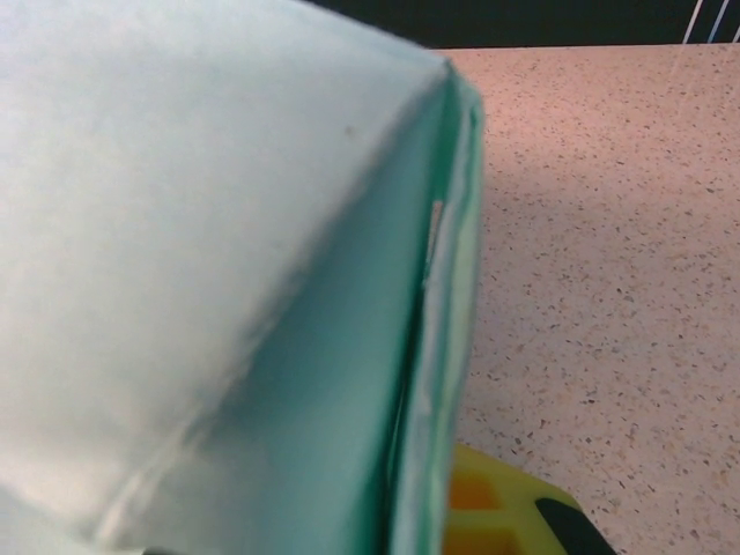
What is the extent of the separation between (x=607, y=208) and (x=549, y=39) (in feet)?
0.701

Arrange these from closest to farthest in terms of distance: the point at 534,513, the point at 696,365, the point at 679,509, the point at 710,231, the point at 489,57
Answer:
the point at 534,513
the point at 679,509
the point at 696,365
the point at 710,231
the point at 489,57

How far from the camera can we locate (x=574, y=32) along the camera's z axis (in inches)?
16.09

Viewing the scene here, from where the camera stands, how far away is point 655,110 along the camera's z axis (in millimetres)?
348

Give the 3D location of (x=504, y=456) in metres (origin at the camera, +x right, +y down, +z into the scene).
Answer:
(0.065, 0.085, 0.220)

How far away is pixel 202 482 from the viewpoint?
47 millimetres

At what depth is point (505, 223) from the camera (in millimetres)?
306

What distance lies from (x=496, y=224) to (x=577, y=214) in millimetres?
53

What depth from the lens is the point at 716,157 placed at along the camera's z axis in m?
0.309

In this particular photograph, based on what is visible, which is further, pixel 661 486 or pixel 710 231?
pixel 710 231

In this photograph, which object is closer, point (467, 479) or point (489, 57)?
point (467, 479)

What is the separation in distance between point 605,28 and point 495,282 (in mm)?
287

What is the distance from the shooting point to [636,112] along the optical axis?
0.350m

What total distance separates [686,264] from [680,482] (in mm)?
128

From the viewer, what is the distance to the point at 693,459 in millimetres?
206

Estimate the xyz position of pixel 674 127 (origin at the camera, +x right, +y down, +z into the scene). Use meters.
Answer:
(0.225, -0.115, 0.333)

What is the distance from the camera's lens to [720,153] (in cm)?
31.1

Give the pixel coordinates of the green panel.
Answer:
(208, 231)
